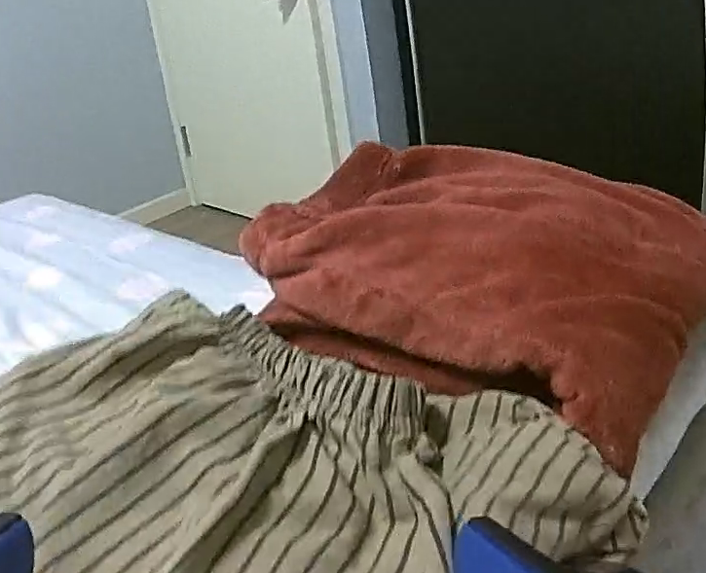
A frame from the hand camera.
[request] How far into the scene is the point at (166, 106), counting from the camera? In metres, please. Answer in a sentence.
[reply] From the viewpoint of this photo, the point at (166, 106) is 2.34 m away.
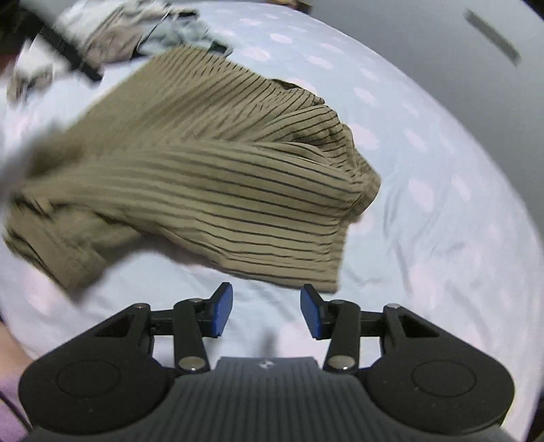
[request] How far into the scene is the point at (135, 289), counting from the camera? In metres, please. Answer in a sentence.
[reply] From the viewpoint of this photo, the point at (135, 289) is 0.18 m away.
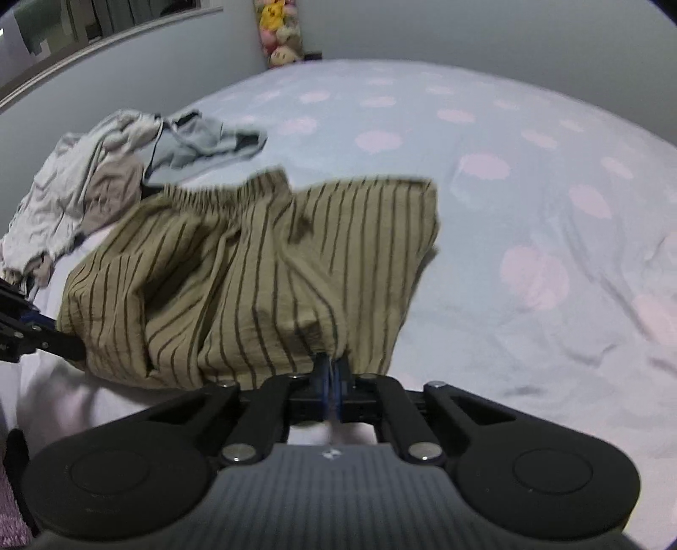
[request] How far into the scene is the point at (177, 79), counting from the camera? In metres, please. Answer in a sentence.
[reply] From the viewpoint of this photo, the point at (177, 79) is 1.35 m away.
